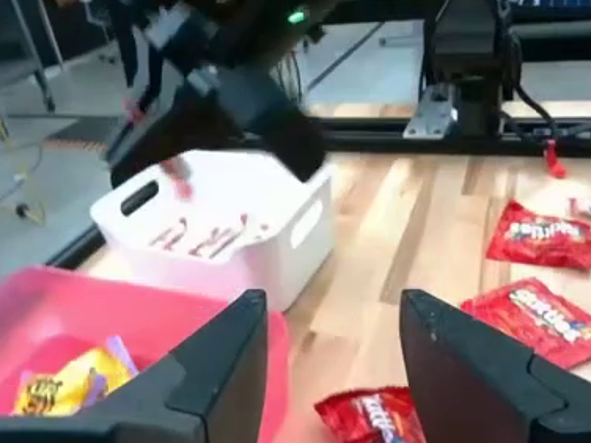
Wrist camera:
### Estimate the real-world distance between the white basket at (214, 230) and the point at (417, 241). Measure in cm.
20.7

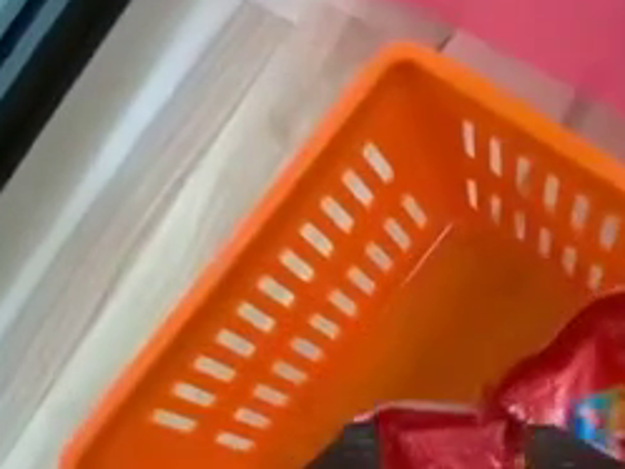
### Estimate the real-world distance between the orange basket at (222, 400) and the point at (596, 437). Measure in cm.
8.1

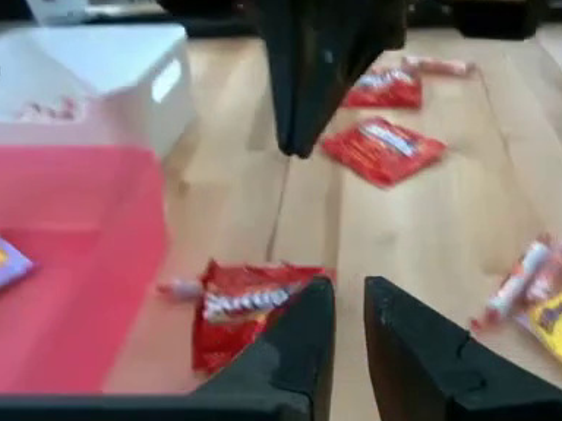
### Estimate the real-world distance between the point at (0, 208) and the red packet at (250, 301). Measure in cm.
21.8

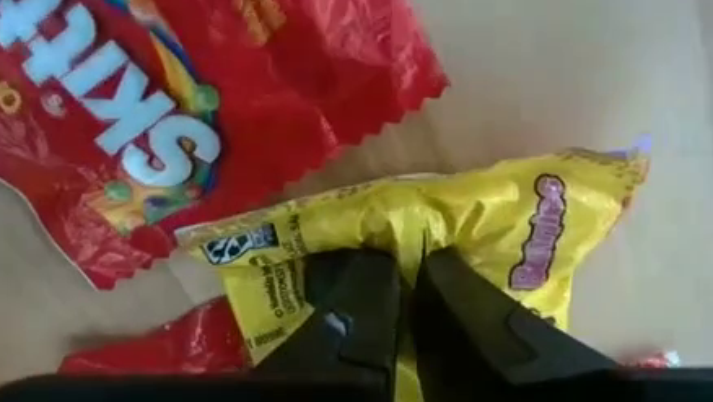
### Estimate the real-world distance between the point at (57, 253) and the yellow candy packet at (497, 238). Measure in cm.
8.2

